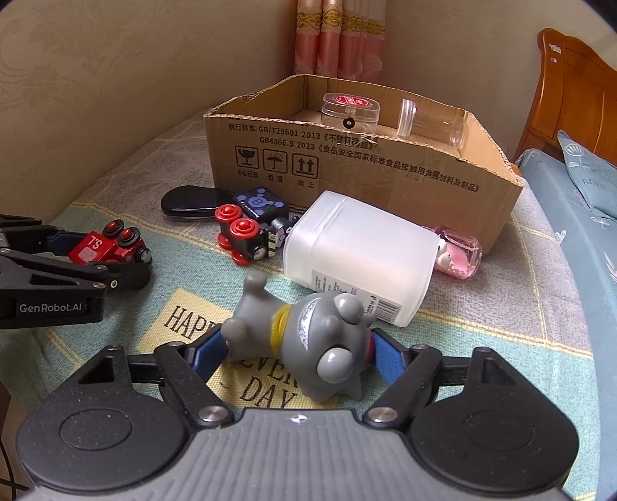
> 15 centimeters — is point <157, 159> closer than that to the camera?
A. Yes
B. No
B. No
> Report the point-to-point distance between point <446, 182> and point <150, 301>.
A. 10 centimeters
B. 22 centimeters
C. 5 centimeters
B. 22 centimeters
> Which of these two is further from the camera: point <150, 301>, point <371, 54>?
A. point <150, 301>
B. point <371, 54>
B. point <371, 54>
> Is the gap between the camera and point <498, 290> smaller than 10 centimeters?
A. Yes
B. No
B. No
